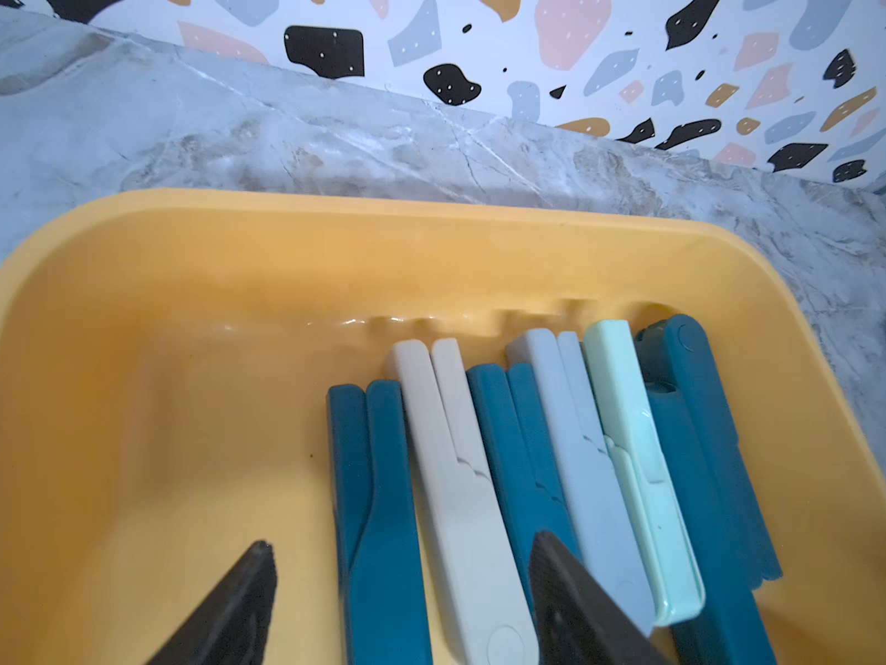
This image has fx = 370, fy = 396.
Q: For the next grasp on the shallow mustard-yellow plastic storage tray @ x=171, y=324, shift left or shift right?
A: left
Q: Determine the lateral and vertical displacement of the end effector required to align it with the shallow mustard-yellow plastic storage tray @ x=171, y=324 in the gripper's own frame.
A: 101mm to the left, 21mm up
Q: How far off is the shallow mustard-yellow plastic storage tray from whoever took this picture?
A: roughly 167mm
